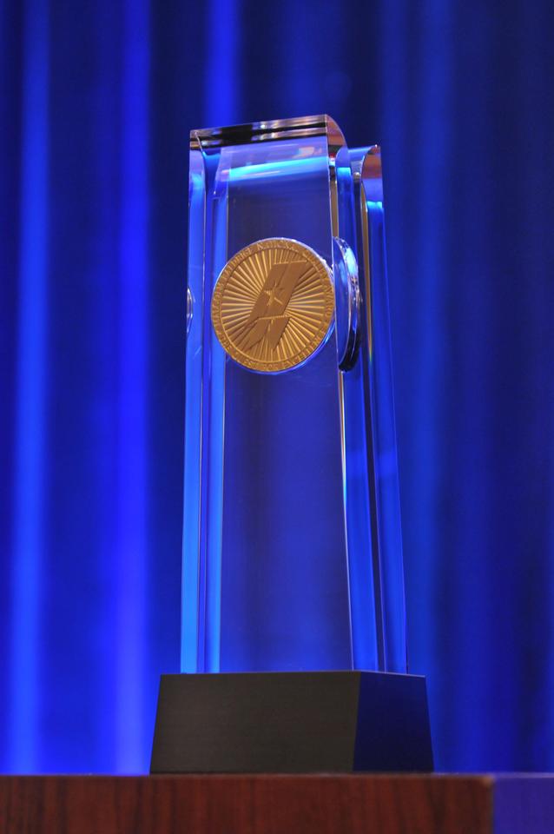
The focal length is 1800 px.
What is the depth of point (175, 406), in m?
1.22
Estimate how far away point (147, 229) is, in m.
1.24
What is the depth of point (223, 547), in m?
0.96
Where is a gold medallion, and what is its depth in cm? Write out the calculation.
Pixel: (273, 305)
Endpoints: (252, 369), (295, 241)
Apparent size = √((295 − 252)² + (369 − 241)²) = 135 px
Physical size ≈ 7.3 cm
Distance from the camera = focal length × physical size ÷ apparent size = 1800 × 7.3 ÷ 135 = 97.3 cm
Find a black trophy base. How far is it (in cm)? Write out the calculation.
Pixel: (293, 724)
Endpoints: (155, 724), (426, 721)
Apparent size = √((426 − 155)² + (724 − 721)²) = 271 px
Physical size ≈ 13.5 cm
Distance from the camera = focal length × physical size ÷ apparent size = 1800 × 13.5 ÷ 271 = 89.7 cm
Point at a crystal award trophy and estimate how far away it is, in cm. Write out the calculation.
Pixel: (287, 466)
Endpoints: (282, 122), (293, 768)
Apparent size = √((293 − 282)² + (768 − 122)²) = 646 px
Physical size ≈ 34.4 cm
Distance from the camera = focal length × physical size ÷ apparent size = 1800 × 34.4 ÷ 646 = 95.9 cm
